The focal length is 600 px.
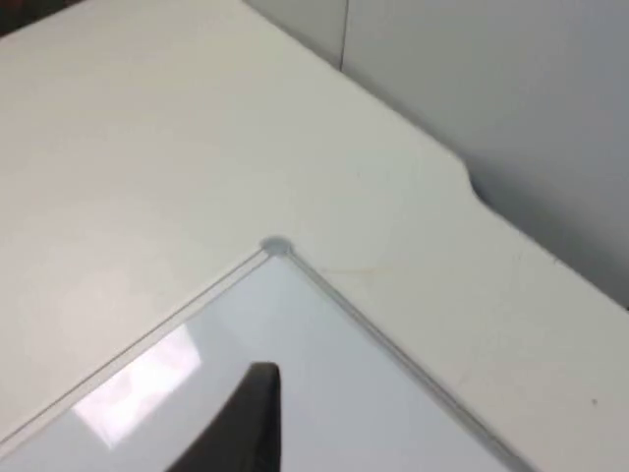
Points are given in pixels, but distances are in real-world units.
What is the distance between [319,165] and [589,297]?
288mm

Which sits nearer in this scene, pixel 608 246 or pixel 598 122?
pixel 598 122

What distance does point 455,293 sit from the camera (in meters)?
0.543

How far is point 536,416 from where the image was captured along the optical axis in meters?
0.479

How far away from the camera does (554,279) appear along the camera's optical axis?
0.561 metres

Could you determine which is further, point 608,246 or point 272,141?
point 272,141

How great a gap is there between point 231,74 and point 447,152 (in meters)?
0.267

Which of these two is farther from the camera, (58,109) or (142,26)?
(142,26)

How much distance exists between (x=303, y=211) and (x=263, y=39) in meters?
0.281

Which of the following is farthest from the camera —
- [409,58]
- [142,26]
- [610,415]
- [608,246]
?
[142,26]

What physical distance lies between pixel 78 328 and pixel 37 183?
0.173 meters

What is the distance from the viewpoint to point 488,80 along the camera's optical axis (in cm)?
57.6

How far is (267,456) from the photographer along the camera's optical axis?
0.085 meters

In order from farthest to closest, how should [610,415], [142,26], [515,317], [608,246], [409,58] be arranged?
[142,26] > [409,58] > [608,246] > [515,317] > [610,415]

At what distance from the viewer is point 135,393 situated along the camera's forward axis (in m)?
0.471

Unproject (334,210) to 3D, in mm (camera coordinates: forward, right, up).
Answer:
(592, 21, 42)

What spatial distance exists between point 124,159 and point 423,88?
323mm

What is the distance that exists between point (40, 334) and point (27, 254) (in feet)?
0.282

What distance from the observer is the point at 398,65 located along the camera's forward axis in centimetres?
65.6

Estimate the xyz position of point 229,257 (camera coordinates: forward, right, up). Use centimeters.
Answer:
(55.0, -7.7, -0.4)

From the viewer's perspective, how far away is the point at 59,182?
0.590 m

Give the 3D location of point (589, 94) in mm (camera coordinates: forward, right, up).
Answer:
(506, 231, 133)

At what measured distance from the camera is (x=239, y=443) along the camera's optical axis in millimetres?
85
